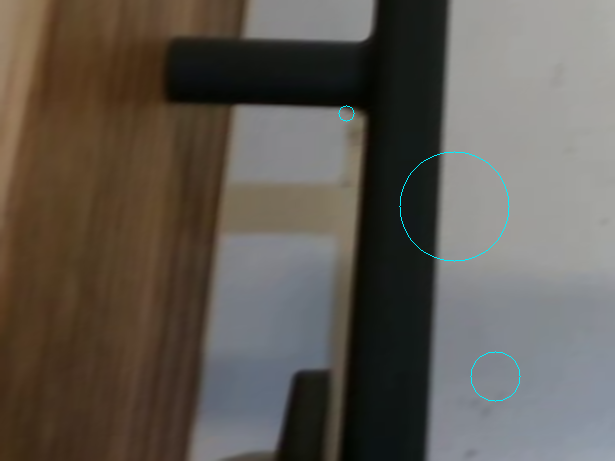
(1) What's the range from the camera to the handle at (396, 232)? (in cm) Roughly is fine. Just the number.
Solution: 17
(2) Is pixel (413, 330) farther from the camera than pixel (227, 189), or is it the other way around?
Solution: pixel (227, 189)
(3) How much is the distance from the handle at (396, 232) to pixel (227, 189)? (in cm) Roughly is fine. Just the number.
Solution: 12
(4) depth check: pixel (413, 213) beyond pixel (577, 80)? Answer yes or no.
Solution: no
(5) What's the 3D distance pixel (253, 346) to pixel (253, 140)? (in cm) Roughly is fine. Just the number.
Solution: 6
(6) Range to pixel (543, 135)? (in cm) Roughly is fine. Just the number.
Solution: 26
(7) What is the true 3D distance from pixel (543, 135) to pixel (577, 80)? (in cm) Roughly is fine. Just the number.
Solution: 2
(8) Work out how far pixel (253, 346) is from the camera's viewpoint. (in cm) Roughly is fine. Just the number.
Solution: 26
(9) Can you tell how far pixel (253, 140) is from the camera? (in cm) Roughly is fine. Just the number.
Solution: 28
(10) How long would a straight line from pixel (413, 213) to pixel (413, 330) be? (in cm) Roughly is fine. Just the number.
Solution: 2
